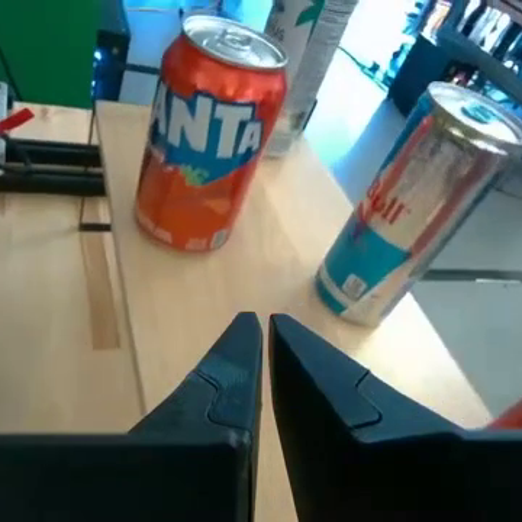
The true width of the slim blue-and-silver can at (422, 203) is 0.049 m.
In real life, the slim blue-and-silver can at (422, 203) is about 0.138 m long.
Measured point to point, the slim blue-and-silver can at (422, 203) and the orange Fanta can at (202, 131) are 0.112 m apart.
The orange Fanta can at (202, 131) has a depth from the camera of 0.229 m.
